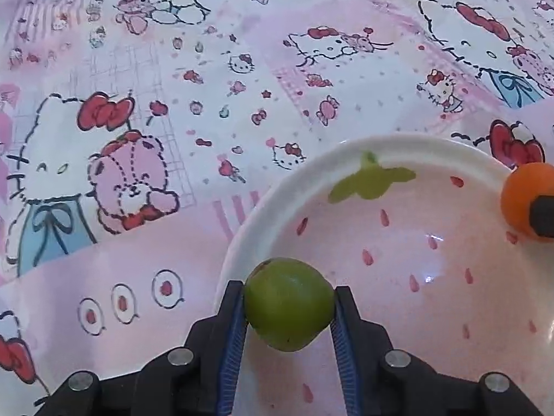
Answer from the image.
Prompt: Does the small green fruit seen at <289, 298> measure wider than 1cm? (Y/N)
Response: Y.

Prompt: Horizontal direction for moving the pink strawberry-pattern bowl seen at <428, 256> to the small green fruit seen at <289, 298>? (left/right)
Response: Left.

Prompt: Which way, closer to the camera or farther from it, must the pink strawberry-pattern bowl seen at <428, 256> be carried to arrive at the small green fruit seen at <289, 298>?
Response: Closer.

